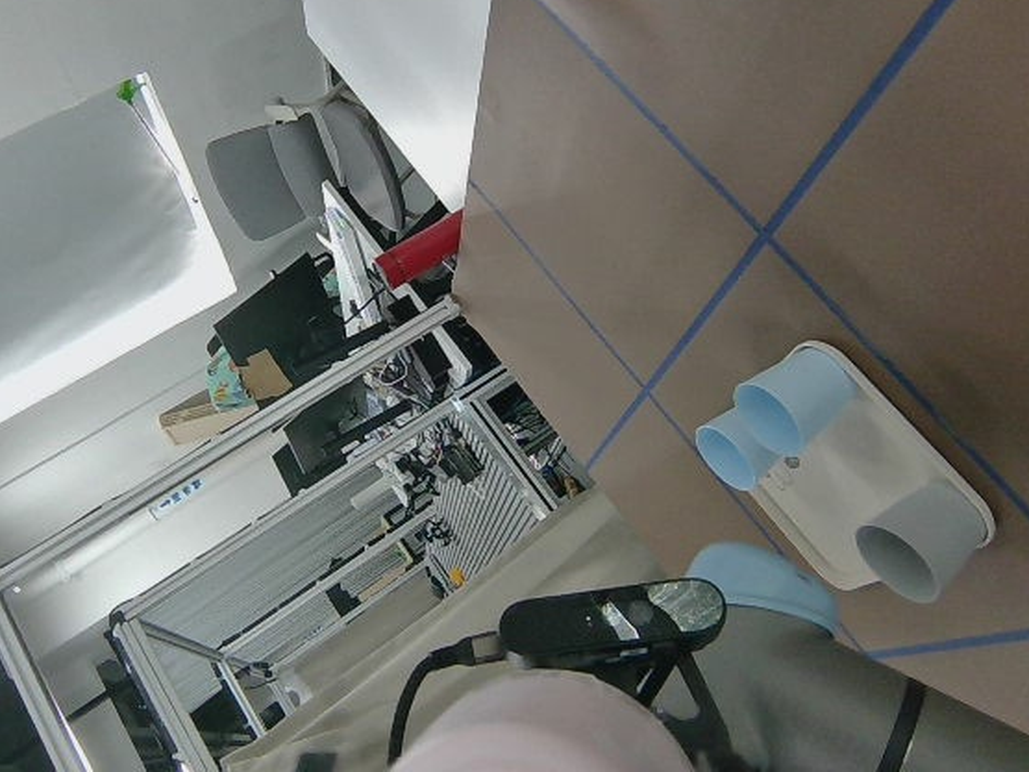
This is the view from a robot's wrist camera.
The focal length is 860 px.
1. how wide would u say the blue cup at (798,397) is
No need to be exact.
0.07 m
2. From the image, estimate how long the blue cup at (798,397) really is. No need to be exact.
0.10 m
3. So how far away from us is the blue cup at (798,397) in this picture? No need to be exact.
0.73 m
